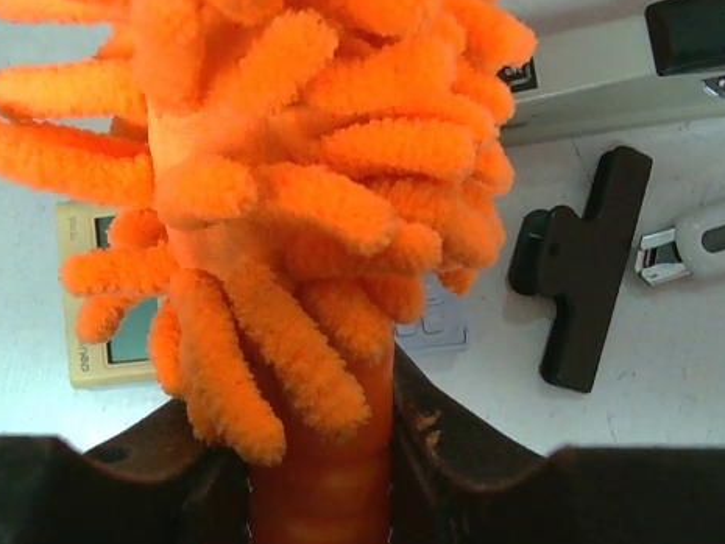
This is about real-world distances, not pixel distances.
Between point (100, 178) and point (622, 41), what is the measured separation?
197 mm

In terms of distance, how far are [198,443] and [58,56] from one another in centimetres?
24.5

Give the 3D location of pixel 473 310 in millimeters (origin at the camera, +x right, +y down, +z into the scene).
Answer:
(46, 16, 259)

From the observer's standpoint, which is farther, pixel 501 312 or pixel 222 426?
pixel 501 312

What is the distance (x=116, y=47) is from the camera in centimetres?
8.1

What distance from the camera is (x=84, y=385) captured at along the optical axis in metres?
0.244

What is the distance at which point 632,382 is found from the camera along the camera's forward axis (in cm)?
25.8

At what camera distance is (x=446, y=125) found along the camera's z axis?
79 mm

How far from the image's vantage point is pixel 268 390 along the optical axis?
86 millimetres

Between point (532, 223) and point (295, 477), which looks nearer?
point (295, 477)

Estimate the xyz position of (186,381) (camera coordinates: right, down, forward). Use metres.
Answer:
(-0.024, 0.015, 0.083)

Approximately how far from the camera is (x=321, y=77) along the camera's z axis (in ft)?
0.247

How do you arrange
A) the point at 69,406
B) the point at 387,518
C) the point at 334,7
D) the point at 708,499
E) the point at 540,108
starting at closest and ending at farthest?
1. the point at 708,499
2. the point at 334,7
3. the point at 387,518
4. the point at 540,108
5. the point at 69,406

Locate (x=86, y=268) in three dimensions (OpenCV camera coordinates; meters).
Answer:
(-0.040, 0.000, 0.086)

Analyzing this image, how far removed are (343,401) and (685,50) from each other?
0.635 feet

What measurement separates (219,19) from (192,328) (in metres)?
0.038

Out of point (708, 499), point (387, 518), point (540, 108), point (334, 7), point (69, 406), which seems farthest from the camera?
point (69, 406)

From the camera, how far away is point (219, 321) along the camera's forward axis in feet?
0.264

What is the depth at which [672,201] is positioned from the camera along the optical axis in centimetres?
26.2

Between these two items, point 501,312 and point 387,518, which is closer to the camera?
point 387,518

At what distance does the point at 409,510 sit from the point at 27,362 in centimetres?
23.4

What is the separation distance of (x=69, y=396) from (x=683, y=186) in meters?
0.274

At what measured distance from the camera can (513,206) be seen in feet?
0.857
